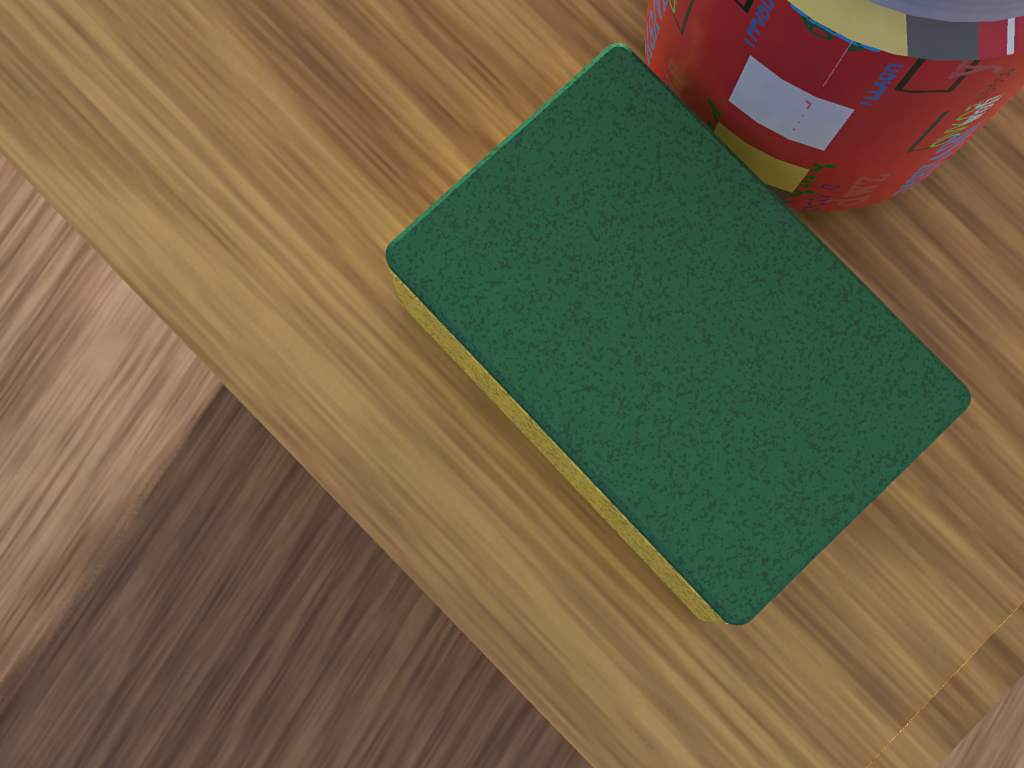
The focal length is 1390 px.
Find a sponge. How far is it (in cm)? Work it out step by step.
Location: (672, 337)
Edge pixels: (490, 153), (851, 521)
Size in pixels = √((851 - 490)² + (521 - 153)²) = 516 px
Physical size ≈ 8.9 cm
Distance from the camera = focal length × physical size / size in pixels = 1390 × 8.9 / 516 = 24.0 cm
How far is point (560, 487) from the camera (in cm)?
27.4
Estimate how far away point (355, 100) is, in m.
0.286
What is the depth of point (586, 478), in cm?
24.4
